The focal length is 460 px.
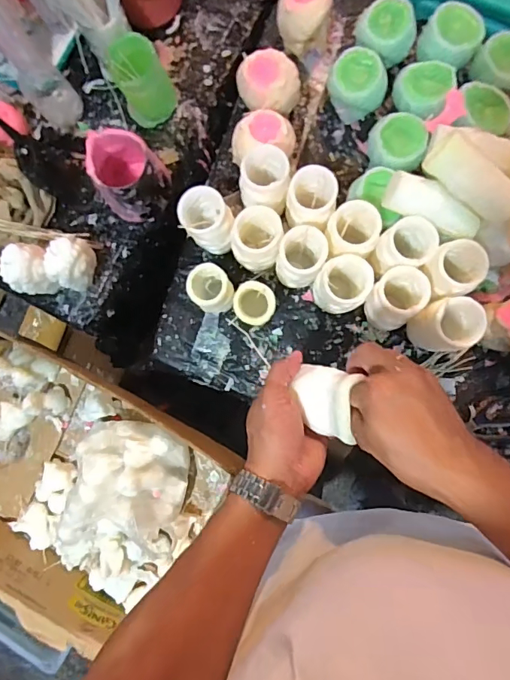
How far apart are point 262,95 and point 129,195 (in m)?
0.229

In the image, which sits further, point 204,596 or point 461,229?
point 461,229

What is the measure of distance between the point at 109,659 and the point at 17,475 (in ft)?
1.903

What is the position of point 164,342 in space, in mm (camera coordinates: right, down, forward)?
(-135, 4, 685)

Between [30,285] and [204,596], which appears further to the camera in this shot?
[30,285]

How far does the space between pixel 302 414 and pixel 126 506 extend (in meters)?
0.382

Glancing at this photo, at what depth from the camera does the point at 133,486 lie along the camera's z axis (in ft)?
2.273

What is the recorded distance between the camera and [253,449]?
0.428 metres

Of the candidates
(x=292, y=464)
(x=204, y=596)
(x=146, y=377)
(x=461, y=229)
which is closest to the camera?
(x=204, y=596)

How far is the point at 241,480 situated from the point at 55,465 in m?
0.529

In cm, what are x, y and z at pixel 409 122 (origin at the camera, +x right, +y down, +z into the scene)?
(20.6, -28.9, 61.2)

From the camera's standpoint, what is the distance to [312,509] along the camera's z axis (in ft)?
2.210

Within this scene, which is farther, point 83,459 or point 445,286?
point 83,459

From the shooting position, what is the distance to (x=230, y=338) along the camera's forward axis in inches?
26.64

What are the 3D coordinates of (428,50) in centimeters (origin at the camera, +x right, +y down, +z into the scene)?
(23.9, -39.9, 63.5)

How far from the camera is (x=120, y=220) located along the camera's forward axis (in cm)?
71.0

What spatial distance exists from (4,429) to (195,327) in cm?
41.4

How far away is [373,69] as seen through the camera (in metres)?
0.617

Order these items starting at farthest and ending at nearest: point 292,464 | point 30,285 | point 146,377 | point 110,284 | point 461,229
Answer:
point 146,377 > point 110,284 > point 30,285 > point 461,229 > point 292,464

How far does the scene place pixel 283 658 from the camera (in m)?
0.298

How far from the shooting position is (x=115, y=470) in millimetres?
713

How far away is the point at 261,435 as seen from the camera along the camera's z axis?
1.399ft

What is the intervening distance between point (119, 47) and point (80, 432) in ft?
2.034
